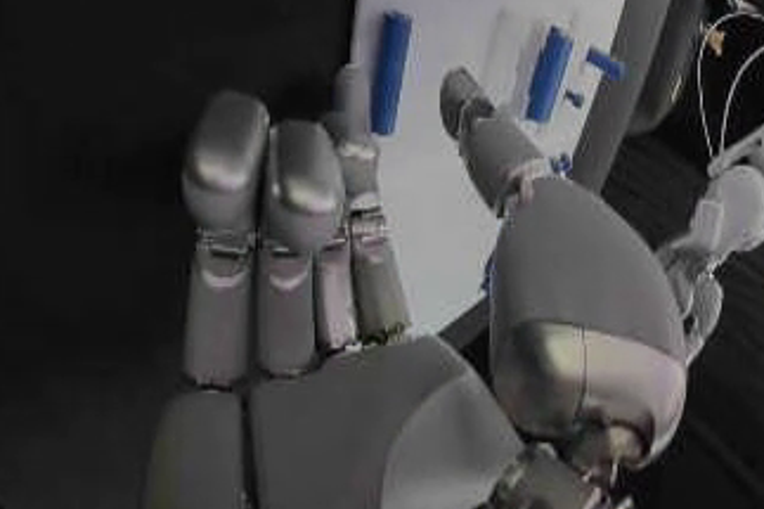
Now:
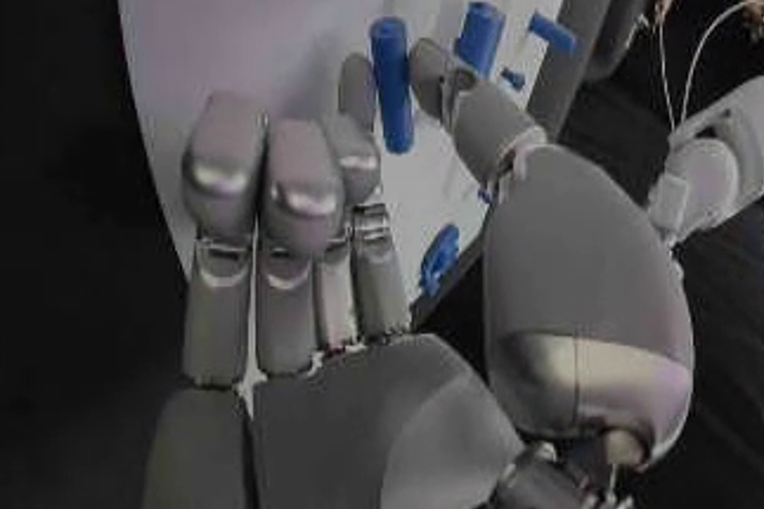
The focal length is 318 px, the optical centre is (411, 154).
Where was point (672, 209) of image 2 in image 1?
[708, 232]
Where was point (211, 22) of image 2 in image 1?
[403, 1]
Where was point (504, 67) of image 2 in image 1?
[567, 89]
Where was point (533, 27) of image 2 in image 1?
[589, 58]
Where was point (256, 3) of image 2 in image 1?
out of view
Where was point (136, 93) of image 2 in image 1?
[351, 32]
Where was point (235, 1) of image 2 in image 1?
out of view
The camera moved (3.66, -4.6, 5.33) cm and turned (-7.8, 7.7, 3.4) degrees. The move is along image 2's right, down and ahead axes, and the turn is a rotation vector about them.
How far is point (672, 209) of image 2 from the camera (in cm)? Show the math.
Same point in image 1: (708, 232)
Lens distortion: too large to triangulate
Estimated depth ≈ 30.3 cm
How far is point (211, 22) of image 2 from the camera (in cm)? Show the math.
Same point in image 1: (403, 1)
Lens distortion: too large to triangulate
Estimated depth ≈ 8.7 cm
